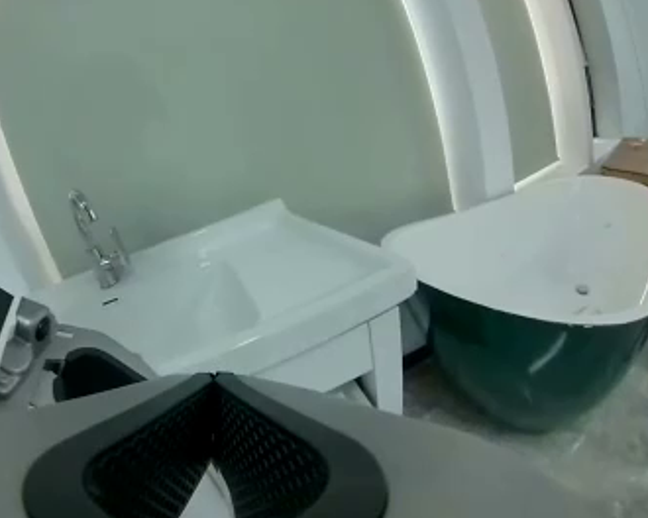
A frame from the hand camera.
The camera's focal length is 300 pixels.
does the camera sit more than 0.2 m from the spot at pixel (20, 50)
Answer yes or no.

yes

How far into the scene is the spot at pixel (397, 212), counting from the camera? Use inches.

47.8 in

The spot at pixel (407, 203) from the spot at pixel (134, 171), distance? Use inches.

40.0 in

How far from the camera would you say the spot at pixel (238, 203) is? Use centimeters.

90.7 cm

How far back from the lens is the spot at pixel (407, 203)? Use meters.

1.225 m

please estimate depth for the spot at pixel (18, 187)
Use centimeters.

55.5 cm

